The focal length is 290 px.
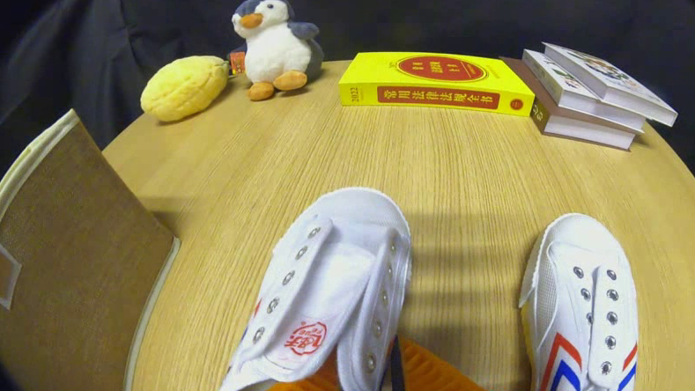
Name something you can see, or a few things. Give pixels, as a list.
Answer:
- box (72, 275)

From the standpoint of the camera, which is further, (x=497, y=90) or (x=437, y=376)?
(x=497, y=90)

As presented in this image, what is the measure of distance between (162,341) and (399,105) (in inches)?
16.03

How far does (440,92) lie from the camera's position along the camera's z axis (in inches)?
13.57

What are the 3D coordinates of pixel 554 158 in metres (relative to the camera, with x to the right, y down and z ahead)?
(0.236, -0.056, 0.271)

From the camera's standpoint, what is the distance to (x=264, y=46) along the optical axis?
39.7 cm

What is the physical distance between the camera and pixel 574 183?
240 mm

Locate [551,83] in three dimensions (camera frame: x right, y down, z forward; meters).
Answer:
(0.284, -0.197, 0.310)

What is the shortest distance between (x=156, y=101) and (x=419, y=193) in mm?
467

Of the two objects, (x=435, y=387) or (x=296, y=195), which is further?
(x=296, y=195)

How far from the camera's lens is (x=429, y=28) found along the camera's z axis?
53.2cm

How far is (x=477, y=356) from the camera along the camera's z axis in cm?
14.2

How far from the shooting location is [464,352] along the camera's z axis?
14.6 cm

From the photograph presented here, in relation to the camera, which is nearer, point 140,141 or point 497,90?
point 497,90

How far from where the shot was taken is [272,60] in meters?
0.41

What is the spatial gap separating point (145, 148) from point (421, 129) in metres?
0.47

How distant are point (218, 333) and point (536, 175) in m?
0.34

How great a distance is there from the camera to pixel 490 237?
21.0 cm
